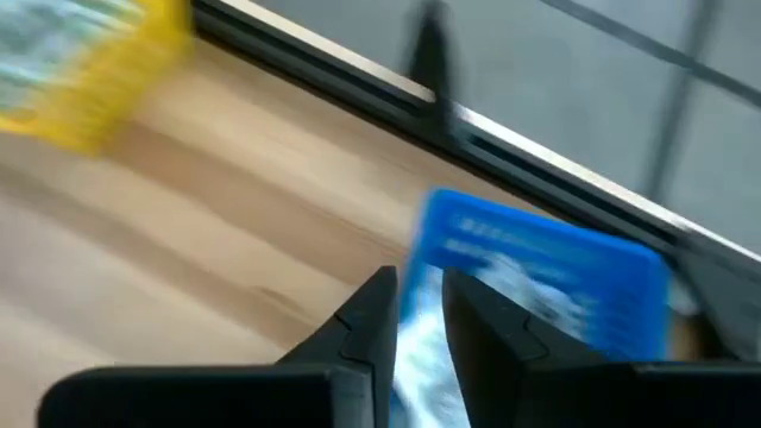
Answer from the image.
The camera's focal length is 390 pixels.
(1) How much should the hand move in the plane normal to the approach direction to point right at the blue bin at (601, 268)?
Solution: It's 9.3 cm to the right and 3.5 cm down.
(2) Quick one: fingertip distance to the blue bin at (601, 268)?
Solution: About 12.1 cm from the blue bin.
